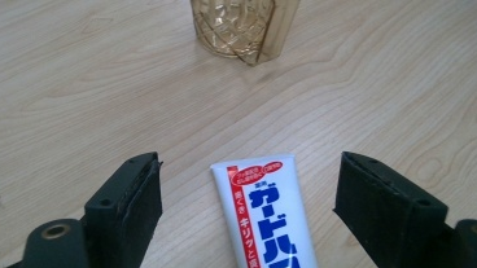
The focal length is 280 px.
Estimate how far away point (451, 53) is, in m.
0.253
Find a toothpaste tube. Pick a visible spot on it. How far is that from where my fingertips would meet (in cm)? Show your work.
Where the fingertips would meet: pixel (243, 174), depth ~ 11.4 cm
Toothpaste tube: pixel (258, 185), depth ~ 19.1 cm
Forward = object depth - fingertip depth = 19.1 - 11.4 = 7.7 cm
Right of the fingertips ~ 1.7 cm
Down from the fingertips ~ 1.3 cm
Total distance = sqrt(forward**2 + right**2 + down**2) = sqrt(7.7**2 + 1.7**2 + 1.3**2) = 8.0 cm
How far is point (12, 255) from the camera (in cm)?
18.7
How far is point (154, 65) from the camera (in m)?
0.249
